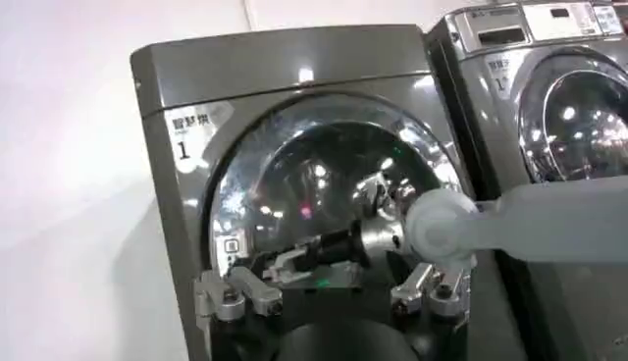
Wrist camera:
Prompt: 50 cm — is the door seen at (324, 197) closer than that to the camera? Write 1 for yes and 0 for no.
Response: 0

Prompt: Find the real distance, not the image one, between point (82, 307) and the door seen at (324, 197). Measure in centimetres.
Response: The distance is about 98.0 cm.

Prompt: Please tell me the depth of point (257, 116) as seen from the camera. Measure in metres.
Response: I'd say 0.617 m.

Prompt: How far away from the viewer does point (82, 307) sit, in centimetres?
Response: About 107.8 cm.

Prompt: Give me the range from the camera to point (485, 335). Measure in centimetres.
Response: Depth: 67.3 cm.

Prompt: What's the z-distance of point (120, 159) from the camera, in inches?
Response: Around 47.3 in.

